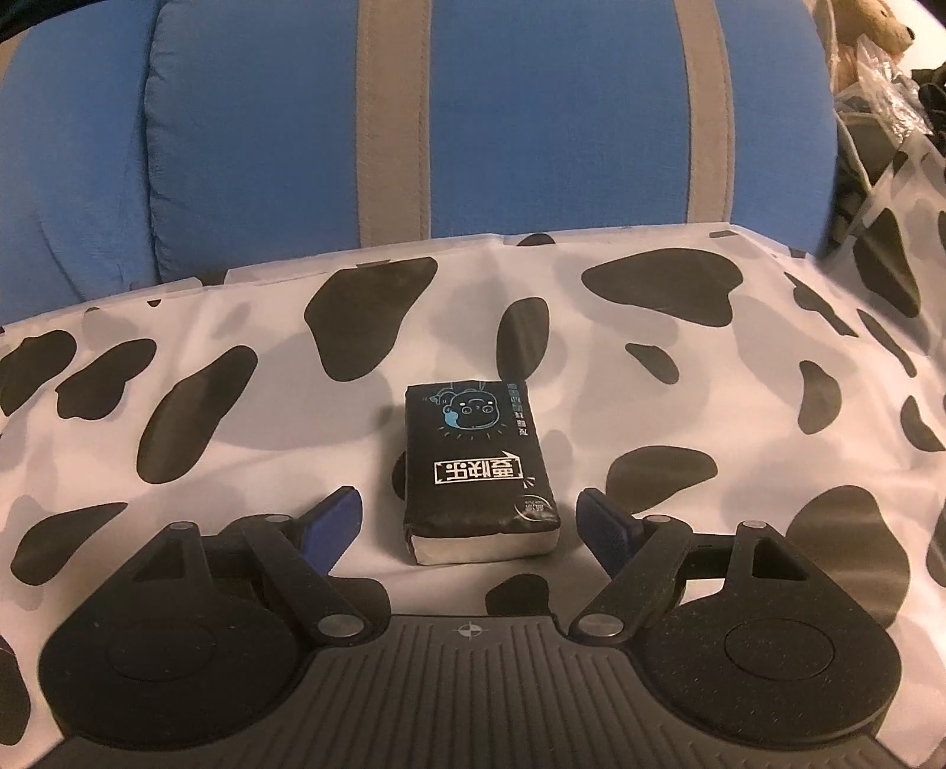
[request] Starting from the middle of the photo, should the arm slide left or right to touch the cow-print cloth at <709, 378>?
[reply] Right
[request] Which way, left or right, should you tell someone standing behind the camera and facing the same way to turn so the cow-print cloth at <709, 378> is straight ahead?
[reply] Right
